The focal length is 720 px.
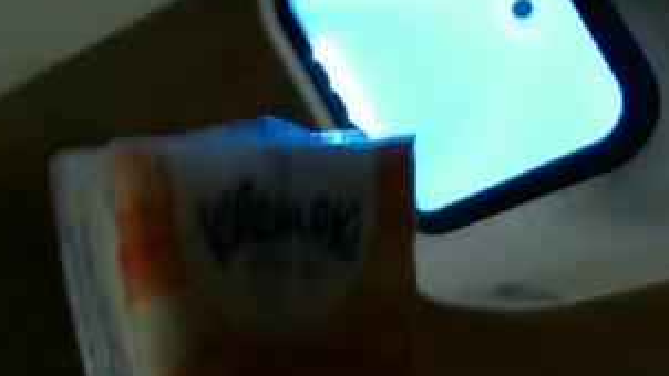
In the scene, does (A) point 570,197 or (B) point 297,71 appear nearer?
(A) point 570,197

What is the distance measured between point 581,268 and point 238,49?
8.32 inches

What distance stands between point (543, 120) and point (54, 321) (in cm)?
45.7

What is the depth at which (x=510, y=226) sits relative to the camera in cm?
17.2

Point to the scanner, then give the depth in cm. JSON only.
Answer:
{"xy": [466, 47], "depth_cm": 16.6}

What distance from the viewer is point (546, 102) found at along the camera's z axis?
6.22 inches

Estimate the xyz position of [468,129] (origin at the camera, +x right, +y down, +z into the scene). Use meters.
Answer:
(0.028, -0.013, 0.170)

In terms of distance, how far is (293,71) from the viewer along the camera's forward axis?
0.20 m

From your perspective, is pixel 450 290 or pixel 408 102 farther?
pixel 450 290

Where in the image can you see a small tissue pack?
[255,335]

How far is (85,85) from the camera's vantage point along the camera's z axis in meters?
0.47

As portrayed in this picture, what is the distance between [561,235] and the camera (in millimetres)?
170

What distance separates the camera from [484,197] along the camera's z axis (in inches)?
6.75

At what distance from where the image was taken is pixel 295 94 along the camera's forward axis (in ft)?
1.03

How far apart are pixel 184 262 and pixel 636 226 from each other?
0.11 metres

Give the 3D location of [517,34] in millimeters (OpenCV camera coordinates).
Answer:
(36, -31, 159)

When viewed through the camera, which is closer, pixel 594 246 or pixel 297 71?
pixel 594 246

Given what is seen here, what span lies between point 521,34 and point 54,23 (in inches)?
13.19

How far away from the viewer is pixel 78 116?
1.581ft
